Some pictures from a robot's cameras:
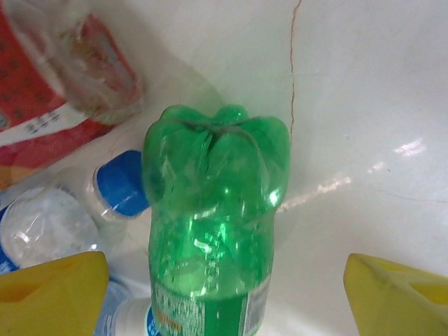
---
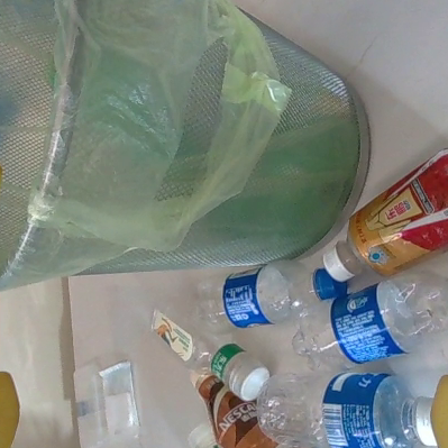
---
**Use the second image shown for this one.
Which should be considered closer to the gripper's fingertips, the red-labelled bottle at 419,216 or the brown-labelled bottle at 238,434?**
red-labelled bottle

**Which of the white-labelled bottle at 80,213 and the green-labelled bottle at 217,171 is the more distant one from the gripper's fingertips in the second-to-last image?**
white-labelled bottle

